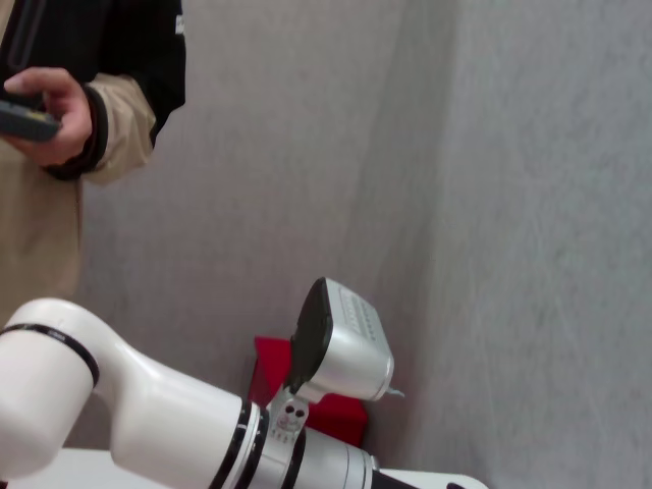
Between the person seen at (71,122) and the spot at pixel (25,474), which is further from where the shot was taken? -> The person seen at (71,122).
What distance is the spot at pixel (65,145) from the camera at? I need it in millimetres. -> 574 millimetres.
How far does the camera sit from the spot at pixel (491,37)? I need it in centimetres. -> 104.5 centimetres.
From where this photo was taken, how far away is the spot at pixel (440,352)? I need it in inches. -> 41.6 inches.
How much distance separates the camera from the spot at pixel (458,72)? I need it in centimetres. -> 114.2 centimetres.
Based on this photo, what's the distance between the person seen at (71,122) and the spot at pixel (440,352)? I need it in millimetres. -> 705 millimetres.
